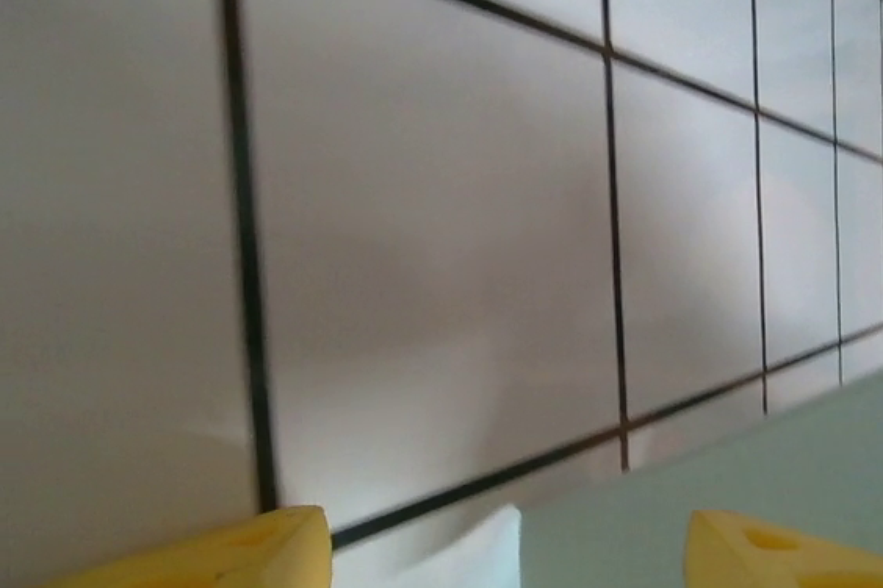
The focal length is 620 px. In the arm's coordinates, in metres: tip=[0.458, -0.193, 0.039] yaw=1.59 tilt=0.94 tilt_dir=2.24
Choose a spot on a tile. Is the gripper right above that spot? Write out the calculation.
Tile: at (683, 144)
Spot straight below the gripper: (393, 505)
Gap right in the image ≈ 0.107 m
Gap up in the image ≈ 0.091 m
Image right, in the arm's axes = (cos(yaw), sin(yaw)) = (cos(1.59), sin(1.59)) = (-0.019, 1.000)
Image up, in the arm's axes = (-sin(yaw), cos(yaw)) = (-1.000, -0.019)
Move = gap right × image right + gap up × image up = 0.107 × (-0.019, 1.000) + 0.091 × (-1.000, -0.019) = (-0.093, 0.105) m
New position = tip + move = (0.458, -0.193) + (-0.093, 0.105) = (0.365, -0.088) m
Length of the move = √((-0.093)² + 0.105²) = 0.140 m
Lined up (within 0.02 m)? 0.140 ≥ 0.02, so no
